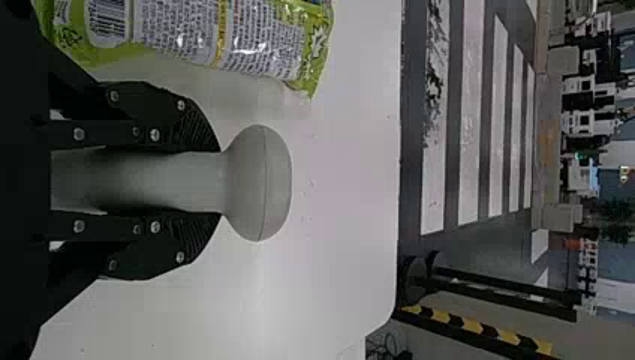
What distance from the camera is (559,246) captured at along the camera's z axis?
8531 millimetres

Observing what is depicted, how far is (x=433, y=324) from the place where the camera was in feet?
4.268

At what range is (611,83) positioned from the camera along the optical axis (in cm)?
756.6

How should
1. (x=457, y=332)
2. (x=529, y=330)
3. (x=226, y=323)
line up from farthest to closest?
(x=529, y=330), (x=457, y=332), (x=226, y=323)

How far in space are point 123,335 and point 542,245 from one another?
309.64 inches

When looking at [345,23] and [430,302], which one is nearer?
[345,23]

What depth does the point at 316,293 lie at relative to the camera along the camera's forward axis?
1.269 feet

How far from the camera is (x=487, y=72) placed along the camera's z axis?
3389mm

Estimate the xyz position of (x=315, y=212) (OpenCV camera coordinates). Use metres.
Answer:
(-0.009, 0.039, 0.382)

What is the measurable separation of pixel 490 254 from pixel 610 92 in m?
6.791

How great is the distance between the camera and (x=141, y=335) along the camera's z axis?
0.243 metres

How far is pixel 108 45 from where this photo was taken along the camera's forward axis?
19.0 centimetres

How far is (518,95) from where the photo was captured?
453.2cm

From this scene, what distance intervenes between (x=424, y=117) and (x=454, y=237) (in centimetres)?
114.8

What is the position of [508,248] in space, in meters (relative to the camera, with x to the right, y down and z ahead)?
(2.462, 0.922, 4.282)

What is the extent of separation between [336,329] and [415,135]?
1.954m

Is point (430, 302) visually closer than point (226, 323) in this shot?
No
